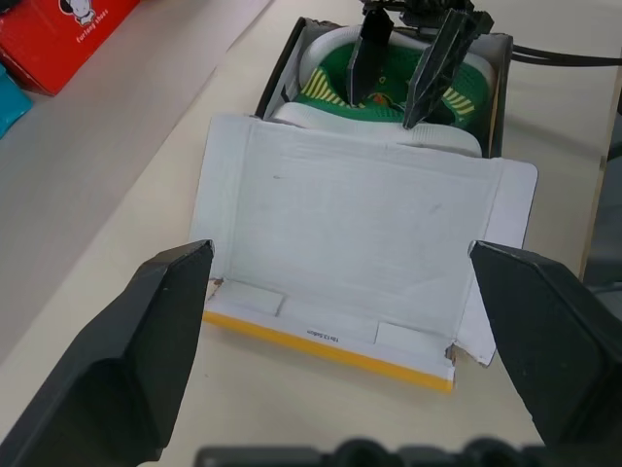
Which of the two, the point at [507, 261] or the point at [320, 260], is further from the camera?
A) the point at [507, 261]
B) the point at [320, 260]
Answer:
B)
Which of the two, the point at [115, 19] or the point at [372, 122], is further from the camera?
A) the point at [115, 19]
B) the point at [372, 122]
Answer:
A)
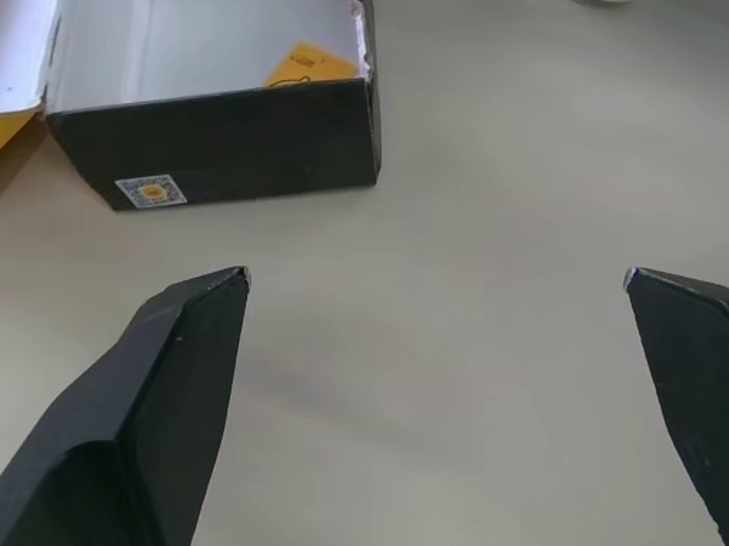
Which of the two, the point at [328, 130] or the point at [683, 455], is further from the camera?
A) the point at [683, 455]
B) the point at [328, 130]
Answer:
B)
